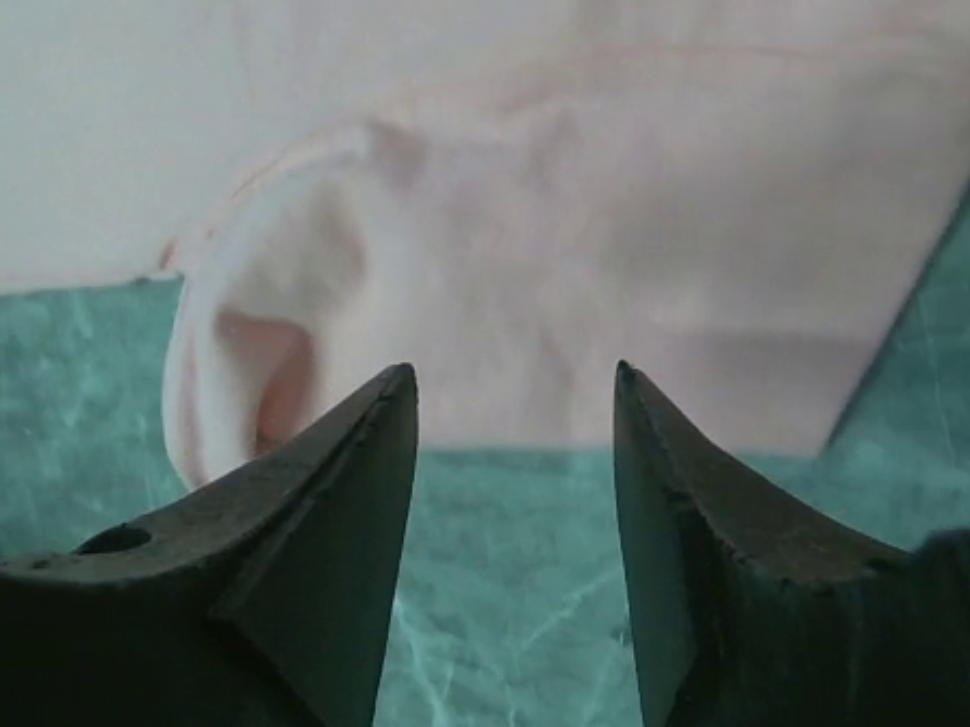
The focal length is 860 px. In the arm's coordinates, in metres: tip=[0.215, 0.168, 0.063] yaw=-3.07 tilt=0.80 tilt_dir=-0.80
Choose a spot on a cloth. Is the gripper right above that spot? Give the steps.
Cloth: pixel (580, 70)
Where the gripper would land: (649, 308)
Gap right in the image ~ -0.018 m
Gap up in the image ~ 0.051 m
Image right, in the arm's axes = (cos(yaw), sin(yaw)) = (cos(-3.07), sin(-3.07)) = (-0.997, -0.072)
Image up, in the arm's axes = (-sin(yaw), cos(yaw)) = (0.072, -0.997)
Move = gap right * image right + gap up * image up = -0.018 * (-0.997, -0.072) + 0.051 * (0.072, -0.997) = (0.022, -0.050) m
Goal = tip + move = (0.215, 0.168) + (0.022, -0.050) = (0.237, 0.118) m
Distance to move = sqrt(0.022**2 + (-0.050)**2) = 0.055 m
Lined up (within 0.02 m)? 0.055 >= 0.02, so no
